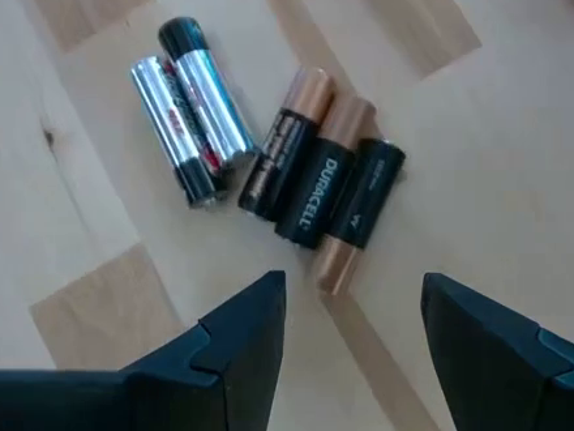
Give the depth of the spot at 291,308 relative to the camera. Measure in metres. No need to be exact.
Around 0.14 meters.
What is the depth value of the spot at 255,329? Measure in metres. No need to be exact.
Around 0.07 meters.
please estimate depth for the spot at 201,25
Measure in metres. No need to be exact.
Around 0.15 meters.
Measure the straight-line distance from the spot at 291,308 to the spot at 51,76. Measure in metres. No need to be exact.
Around 0.12 meters.
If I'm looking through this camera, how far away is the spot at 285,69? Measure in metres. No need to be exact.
Around 0.14 meters.
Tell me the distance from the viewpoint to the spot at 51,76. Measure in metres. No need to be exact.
Around 0.16 meters.
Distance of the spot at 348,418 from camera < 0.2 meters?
Yes.
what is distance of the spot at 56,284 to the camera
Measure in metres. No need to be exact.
Around 0.15 meters.
